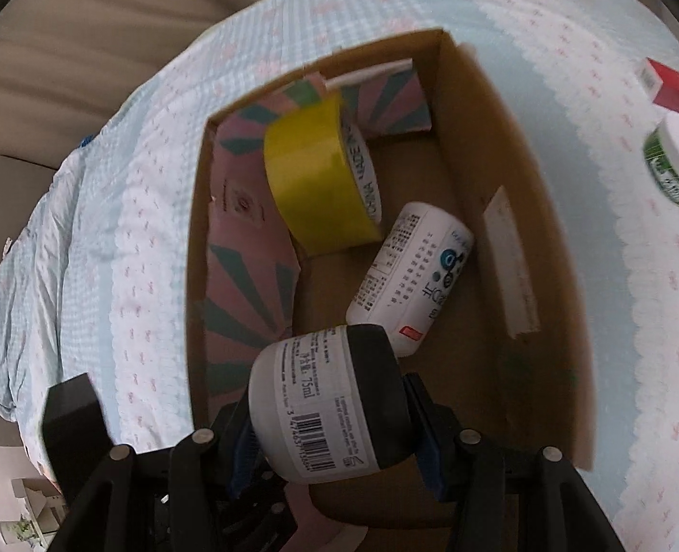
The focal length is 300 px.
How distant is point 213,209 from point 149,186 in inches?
11.96

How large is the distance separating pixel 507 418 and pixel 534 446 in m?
0.04

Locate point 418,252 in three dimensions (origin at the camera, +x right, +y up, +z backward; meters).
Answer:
(0.041, 0.013, -0.148)

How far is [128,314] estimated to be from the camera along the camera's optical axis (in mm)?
322

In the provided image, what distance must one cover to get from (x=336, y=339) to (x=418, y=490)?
152mm

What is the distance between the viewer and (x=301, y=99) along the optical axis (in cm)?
16.1

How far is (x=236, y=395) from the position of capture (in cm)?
15.0

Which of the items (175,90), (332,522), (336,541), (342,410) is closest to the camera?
(342,410)

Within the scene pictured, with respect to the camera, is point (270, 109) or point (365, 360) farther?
point (270, 109)

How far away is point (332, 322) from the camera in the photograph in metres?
0.21

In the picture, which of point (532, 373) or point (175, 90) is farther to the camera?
point (175, 90)

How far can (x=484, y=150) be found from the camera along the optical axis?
4.83 inches

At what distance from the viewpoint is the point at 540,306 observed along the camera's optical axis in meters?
0.09

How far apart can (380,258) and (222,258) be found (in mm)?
88

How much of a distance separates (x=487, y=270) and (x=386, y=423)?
11.2 cm

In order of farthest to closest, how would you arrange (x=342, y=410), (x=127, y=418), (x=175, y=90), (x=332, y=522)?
1. (x=175, y=90)
2. (x=127, y=418)
3. (x=332, y=522)
4. (x=342, y=410)

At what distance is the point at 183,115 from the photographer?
362 mm

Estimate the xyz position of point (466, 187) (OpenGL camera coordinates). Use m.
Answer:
(0.077, 0.056, -0.163)

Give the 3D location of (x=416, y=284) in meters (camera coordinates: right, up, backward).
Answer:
(0.040, -0.004, -0.147)

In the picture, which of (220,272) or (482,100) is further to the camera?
(220,272)

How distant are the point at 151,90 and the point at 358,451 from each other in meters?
0.76

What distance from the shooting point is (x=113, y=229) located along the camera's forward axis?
0.39m

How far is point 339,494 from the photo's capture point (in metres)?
0.18
